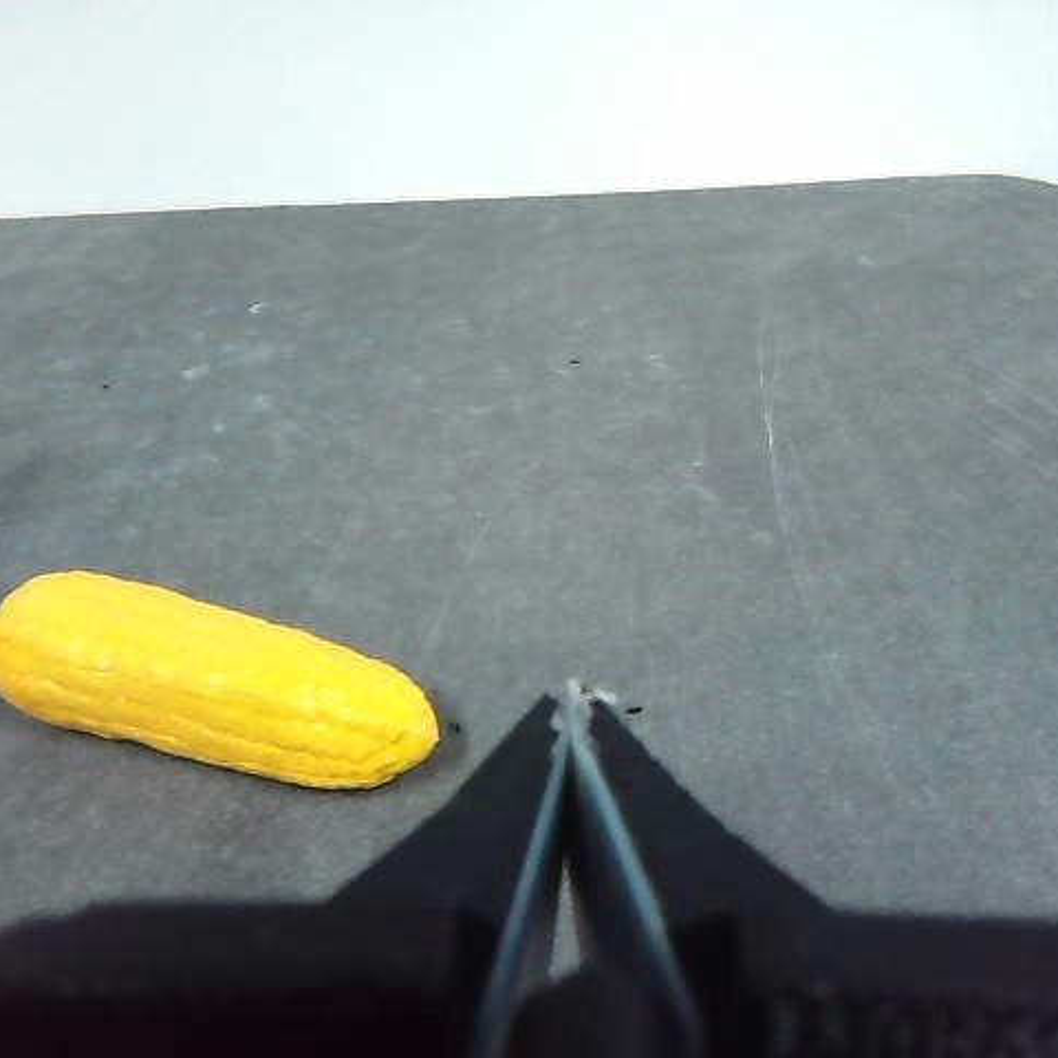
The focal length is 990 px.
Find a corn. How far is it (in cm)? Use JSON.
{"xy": [212, 684], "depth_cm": 26.2}
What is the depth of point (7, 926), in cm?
24.0
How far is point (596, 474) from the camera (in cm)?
40.4
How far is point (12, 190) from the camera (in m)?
0.681
